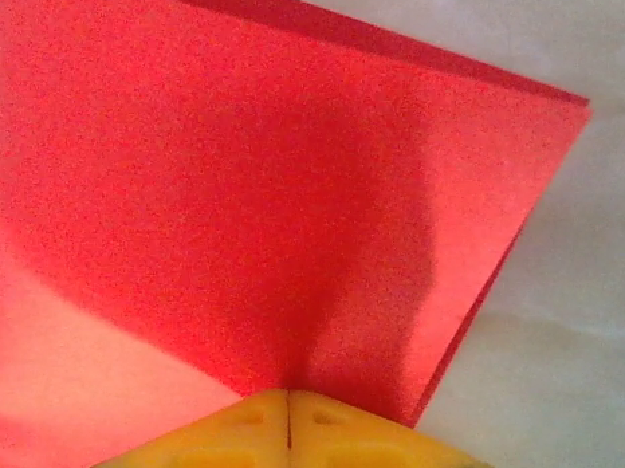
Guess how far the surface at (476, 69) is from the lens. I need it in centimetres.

7.3

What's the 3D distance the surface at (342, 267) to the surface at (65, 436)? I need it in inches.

3.4

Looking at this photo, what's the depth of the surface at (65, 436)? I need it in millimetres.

124

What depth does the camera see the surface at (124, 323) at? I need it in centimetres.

10.7

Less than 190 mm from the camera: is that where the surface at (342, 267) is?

Yes.

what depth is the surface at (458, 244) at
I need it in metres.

0.076

